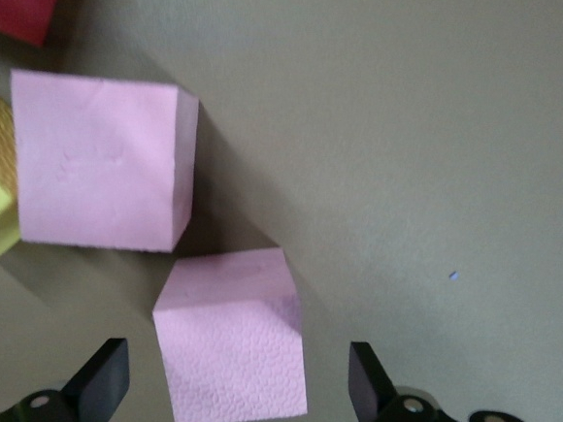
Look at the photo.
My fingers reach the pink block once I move 0.1 in left, 0.6 in up and 0.4 in back.
